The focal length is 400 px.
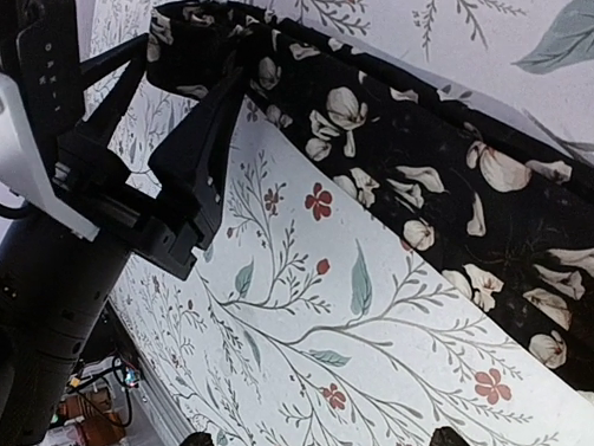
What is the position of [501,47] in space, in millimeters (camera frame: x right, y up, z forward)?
(62, 54, 105)

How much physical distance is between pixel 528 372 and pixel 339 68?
127 millimetres

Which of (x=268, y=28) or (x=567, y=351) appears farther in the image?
(x=268, y=28)

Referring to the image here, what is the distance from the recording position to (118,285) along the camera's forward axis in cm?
51.9

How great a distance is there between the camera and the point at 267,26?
0.18 m

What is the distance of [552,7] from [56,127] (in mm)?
150

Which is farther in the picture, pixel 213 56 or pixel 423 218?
pixel 213 56

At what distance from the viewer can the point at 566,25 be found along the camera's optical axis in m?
0.09

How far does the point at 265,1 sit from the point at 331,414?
0.714 ft

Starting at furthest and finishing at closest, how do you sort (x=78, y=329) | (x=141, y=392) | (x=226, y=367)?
(x=141, y=392) → (x=226, y=367) → (x=78, y=329)

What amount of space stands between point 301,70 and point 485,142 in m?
0.09

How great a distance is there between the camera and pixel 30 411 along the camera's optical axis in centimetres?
13.0

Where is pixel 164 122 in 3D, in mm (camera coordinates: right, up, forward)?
(-108, 82, 311)

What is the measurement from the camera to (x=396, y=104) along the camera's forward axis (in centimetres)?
12.7

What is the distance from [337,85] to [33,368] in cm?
16.5

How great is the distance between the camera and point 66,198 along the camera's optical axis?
0.442 feet

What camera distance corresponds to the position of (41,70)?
0.09m

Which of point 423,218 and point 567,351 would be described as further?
point 423,218

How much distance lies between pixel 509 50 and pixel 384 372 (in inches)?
5.20

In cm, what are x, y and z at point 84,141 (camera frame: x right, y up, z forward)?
(-8.5, 3.3, 14.4)

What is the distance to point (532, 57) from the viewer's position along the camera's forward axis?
0.10 meters

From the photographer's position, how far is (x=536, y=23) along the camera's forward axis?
0.09m

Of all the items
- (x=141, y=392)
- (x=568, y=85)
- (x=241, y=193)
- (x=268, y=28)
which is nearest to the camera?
(x=568, y=85)
